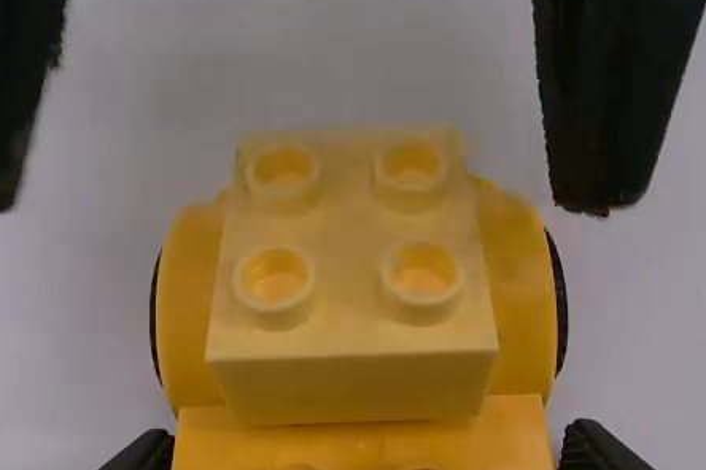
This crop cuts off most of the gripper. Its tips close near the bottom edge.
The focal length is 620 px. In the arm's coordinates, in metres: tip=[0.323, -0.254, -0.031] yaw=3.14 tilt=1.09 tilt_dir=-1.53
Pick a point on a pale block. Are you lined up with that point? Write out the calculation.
Pale block: at (353, 383)
Where the gripper would land, going straight down: (369, 462)
Gap right in the image ≈ 0.000 m
Gap up in the image ≈ 0.000 m
Image right, in the arm's axes = (cos(yaw), sin(yaw)) = (cos(3.14), sin(3.14)) = (-1.000, 0.002)
Image up, in the arm's axes = (-sin(yaw), cos(yaw)) = (-0.002, -1.000)
Move = gap right * image right + gap up * image up = 0.000 * (-1.000, 0.002) + 0.000 * (-0.002, -1.000) = (0.000, 0.000) m
New position = tip + move = (0.323, -0.254) + (0.000, 0.000) = (0.323, -0.254) m
Length of the move = sqrt(0.000^2 + 0.000^2) = 0.000 m
Lined up (within 0.02 m)? 0.000 < 0.02, so yes
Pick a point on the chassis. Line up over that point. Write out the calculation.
Chassis: at (353, 448)
Where the gripper would land, going straight down: (369, 462)
Gap right in the image ≈ -0.001 m
Gap up in the image ≈ -0.004 m
Image right, in the arm's axes = (cos(yaw), sin(yaw)) = (cos(3.14), sin(3.14)) = (-1.000, 0.002)
Image up, in the arm's axes = (-sin(yaw), cos(yaw)) = (-0.002, -1.000)
Move = gap right * image right + gap up * image up = -0.001 * (-1.000, 0.002) + (-0.004) * (-0.002, -1.000) = (0.001, 0.004) m
New position = tip + move = (0.323, -0.254) + (0.001, 0.004) = (0.324, -0.250) m
Length of the move = sqrt(0.001^2 + 0.004^2) = 0.004 m
Lined up before the move (within 0.02 m)? 0.004 < 0.02, so yes
